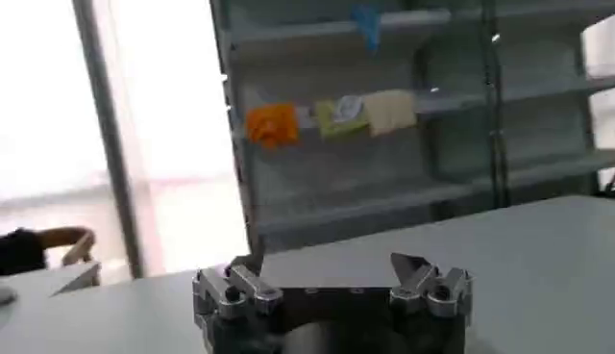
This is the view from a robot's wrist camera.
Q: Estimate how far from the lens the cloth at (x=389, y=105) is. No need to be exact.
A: 1.21 metres
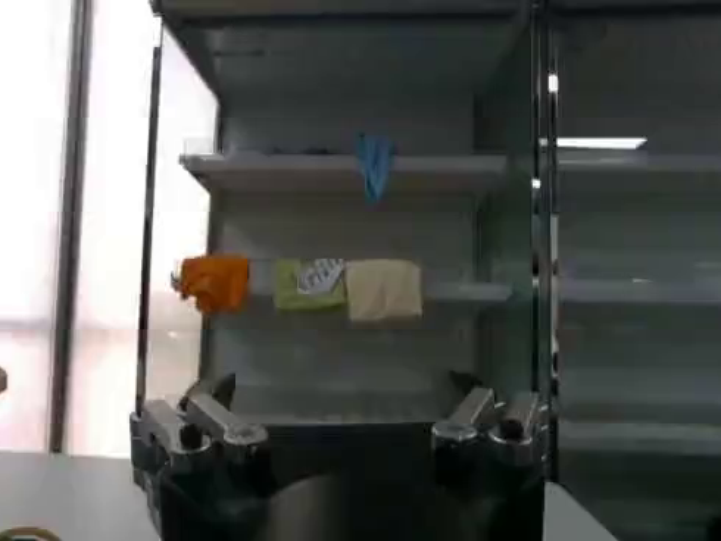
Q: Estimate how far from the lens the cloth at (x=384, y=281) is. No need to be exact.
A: 1.26 metres
